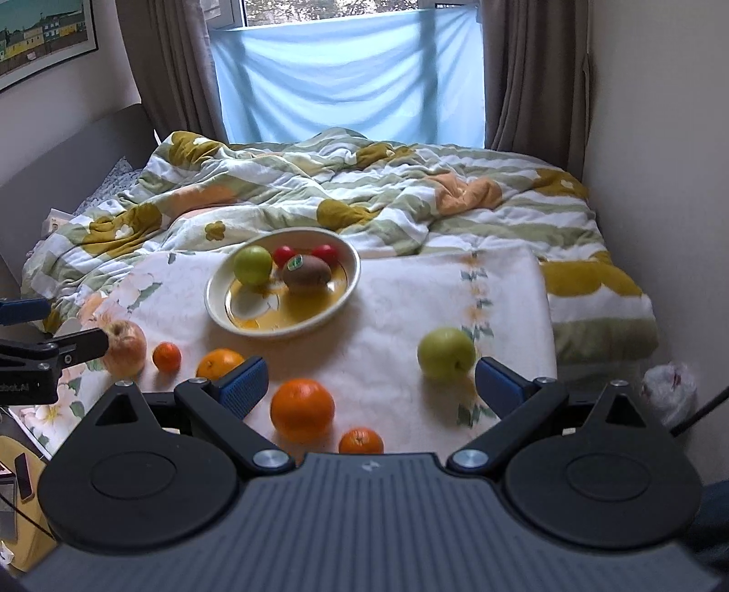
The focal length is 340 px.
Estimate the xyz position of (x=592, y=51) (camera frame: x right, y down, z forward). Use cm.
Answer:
(83.7, -85.5, 83.8)

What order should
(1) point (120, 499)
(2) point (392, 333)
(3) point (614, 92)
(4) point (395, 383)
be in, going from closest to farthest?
1. (1) point (120, 499)
2. (4) point (395, 383)
3. (2) point (392, 333)
4. (3) point (614, 92)

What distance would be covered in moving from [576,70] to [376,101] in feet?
2.939

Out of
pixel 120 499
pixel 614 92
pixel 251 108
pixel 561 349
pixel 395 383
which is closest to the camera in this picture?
pixel 120 499

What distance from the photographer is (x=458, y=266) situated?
0.444 m

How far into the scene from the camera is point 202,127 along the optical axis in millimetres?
1428

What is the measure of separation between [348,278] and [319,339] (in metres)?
0.088

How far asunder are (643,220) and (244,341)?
1.011 meters

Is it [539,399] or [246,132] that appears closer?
[539,399]

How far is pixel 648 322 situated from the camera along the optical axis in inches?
16.76

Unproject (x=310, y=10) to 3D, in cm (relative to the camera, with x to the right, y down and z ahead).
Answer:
(-26.5, -122.5, 116.9)

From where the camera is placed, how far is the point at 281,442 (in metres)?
0.273

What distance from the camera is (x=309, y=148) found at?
4.136 feet

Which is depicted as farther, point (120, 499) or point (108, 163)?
point (108, 163)

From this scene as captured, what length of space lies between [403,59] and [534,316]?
1366 millimetres

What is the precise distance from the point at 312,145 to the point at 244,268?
101.8cm

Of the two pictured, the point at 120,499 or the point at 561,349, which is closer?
the point at 120,499

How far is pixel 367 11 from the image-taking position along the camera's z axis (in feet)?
3.770

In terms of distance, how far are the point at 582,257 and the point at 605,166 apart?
54.9 centimetres

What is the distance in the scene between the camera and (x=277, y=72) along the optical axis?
4.530 ft

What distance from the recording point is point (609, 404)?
0.218ft

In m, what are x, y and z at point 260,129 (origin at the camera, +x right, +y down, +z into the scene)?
(-0.559, -0.784, 1.584)

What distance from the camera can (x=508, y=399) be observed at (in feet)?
0.329
